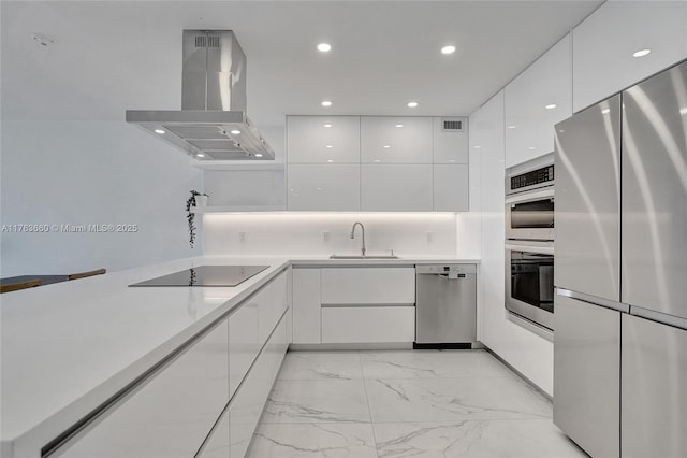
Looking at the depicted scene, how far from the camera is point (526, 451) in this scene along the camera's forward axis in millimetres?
1886

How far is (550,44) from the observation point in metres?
2.29

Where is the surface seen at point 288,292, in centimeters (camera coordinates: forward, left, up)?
(330, 52, -60)

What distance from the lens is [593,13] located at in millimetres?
1944

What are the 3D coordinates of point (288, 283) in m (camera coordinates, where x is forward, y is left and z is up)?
(3.28, 0.52, -0.51)

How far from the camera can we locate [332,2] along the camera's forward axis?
190 cm

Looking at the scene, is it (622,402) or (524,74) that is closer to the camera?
(622,402)

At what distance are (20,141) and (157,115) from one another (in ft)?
12.0

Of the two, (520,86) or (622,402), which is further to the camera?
(520,86)

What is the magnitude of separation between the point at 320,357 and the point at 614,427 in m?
2.29

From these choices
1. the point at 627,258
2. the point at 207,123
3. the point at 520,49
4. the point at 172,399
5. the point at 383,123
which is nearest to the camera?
the point at 172,399

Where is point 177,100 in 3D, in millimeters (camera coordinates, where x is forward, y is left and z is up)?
(3236, 1538, 1189)

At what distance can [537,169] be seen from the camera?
2436 mm

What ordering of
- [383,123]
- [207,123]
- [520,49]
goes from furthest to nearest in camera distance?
1. [383,123]
2. [520,49]
3. [207,123]

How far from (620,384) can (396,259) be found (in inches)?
85.5

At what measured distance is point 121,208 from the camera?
424 centimetres

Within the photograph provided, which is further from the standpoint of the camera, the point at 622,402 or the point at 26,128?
the point at 26,128

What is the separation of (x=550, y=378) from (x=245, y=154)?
106 inches

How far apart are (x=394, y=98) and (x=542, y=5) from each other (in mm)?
1460

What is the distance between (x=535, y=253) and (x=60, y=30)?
344 centimetres

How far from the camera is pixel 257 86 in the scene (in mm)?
2982

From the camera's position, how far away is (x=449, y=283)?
11.5ft

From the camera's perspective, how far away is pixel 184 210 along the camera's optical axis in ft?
13.9
